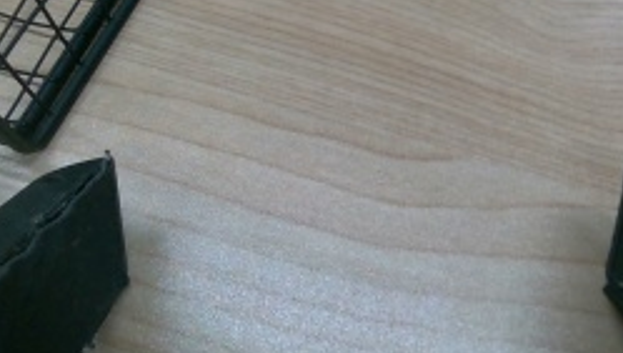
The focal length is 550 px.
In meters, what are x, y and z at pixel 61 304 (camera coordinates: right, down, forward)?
(-0.031, 0.016, 0.069)

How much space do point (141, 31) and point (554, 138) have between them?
93mm

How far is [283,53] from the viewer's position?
0.12m

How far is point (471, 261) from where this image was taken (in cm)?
10.0

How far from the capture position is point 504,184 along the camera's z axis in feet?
0.35

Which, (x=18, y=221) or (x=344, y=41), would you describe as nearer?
(x=18, y=221)

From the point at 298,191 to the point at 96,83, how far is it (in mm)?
51

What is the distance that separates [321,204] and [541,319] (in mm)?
44

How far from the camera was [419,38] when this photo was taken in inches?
4.75

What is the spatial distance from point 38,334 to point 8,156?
5.9 centimetres

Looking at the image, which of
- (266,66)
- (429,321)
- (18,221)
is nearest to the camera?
(18,221)

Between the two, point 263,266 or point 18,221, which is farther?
point 263,266

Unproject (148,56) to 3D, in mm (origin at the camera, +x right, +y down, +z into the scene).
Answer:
(-36, -27, 120)

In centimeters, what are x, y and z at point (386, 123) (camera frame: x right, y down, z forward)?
(1.5, -1.1, 11.2)

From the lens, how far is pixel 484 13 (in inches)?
4.86

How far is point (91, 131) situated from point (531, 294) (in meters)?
0.09

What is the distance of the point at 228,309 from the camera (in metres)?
0.10

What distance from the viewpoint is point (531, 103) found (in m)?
0.11

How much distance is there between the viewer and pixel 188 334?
9.6 cm

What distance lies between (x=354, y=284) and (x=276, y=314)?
1.5 centimetres

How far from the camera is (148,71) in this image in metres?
0.12

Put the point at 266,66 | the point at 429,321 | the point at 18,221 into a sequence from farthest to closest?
1. the point at 266,66
2. the point at 429,321
3. the point at 18,221
